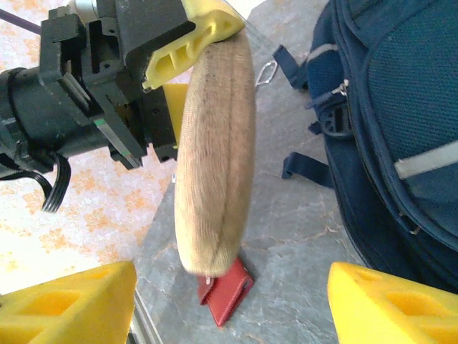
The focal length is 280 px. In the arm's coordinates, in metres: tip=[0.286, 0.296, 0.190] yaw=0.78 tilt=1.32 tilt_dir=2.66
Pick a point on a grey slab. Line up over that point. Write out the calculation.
Grey slab: at (295, 238)
Where the gripper would land: (441, 341)
Gap right in the picture ≈ -0.096 m
Gap up in the picture ≈ 0.108 m
Picture right, in the arm's axes = (cos(yaw), sin(yaw)) = (cos(0.78), sin(0.78)) = (0.711, 0.703)
Picture up, in the arm's axes = (-sin(yaw), cos(yaw)) = (-0.703, 0.711)
Move = gap right * picture right + gap up * picture up = -0.096 * (0.711, 0.703) + 0.108 * (-0.703, 0.711) = (-0.144, 0.009) m
Goal = tip + move = (0.286, 0.296) + (-0.144, 0.009) = (0.142, 0.305) m
Distance to move = sqrt((-0.144)^2 + 0.009^2) = 0.144 m
Already lined up (within 0.02 m)? 0.144 >= 0.02, so no
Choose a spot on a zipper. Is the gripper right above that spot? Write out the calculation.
Zipper: at (340, 91)
Where the gripper would land: (441, 341)
Gap right in the picture ≈ 0.028 m (measured in the arm's xy plane; from this camera angle, the point appears left of the landing spot)
Gap up in the picture ≈ 0.169 m
Picture right, in the arm's axes = (cos(yaw), sin(yaw)) = (cos(0.78), sin(0.78)) = (0.711, 0.703)
Picture up, in the arm's axes = (-sin(yaw), cos(yaw)) = (-0.703, 0.711)
Move = gap right * picture right + gap up * picture up = 0.028 * (0.711, 0.703) + 0.169 * (-0.703, 0.711) = (-0.099, 0.140) m
Goal = tip + move = (0.286, 0.296) + (-0.099, 0.140) = (0.187, 0.436) m
Distance to move = sqrt((-0.099)^2 + 0.140^2) = 0.171 m
Lined up (within 0.02 m)? 0.171 >= 0.02, so no
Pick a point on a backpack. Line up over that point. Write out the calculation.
Backpack: at (379, 71)
Where the gripper would land: (441, 341)
Gap right in the picture ≈ 0.062 m (measured in the arm's xy plane; from this camera angle, the point appears left of the landing spot)
Gap up in the picture ≈ 0.130 m
Picture right, in the arm's axes = (cos(yaw), sin(yaw)) = (cos(0.78), sin(0.78)) = (0.711, 0.703)
Picture up, in the arm's axes = (-sin(yaw), cos(yaw)) = (-0.703, 0.711)
Move = gap right * picture right + gap up * picture up = 0.062 * (0.711, 0.703) + 0.130 * (-0.703, 0.711) = (-0.047, 0.136) m
Goal = tip + move = (0.286, 0.296) + (-0.047, 0.136) = (0.239, 0.432) m
Distance to move = sqrt((-0.047)^2 + 0.136^2) = 0.144 m
Already lined up (within 0.02 m)? 0.144 >= 0.02, so no
